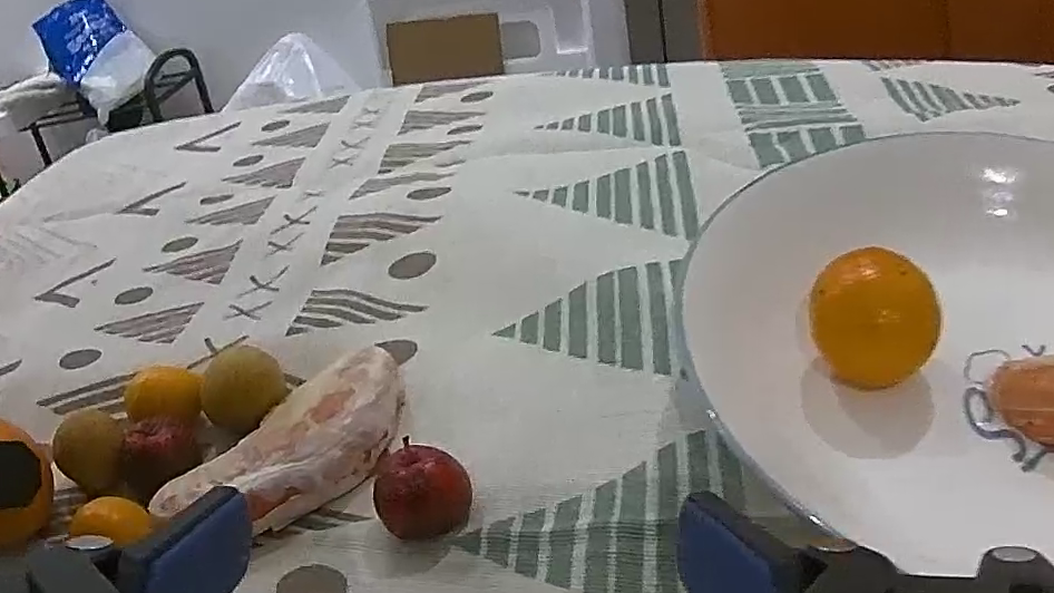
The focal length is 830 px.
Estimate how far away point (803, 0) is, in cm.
58.7
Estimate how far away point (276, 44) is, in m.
1.64
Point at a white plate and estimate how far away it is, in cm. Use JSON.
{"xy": [1046, 246], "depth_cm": 22.8}
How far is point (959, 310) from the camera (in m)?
0.23
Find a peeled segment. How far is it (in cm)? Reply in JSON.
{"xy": [322, 443], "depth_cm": 22.4}
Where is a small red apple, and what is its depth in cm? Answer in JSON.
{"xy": [421, 488], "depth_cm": 20.4}
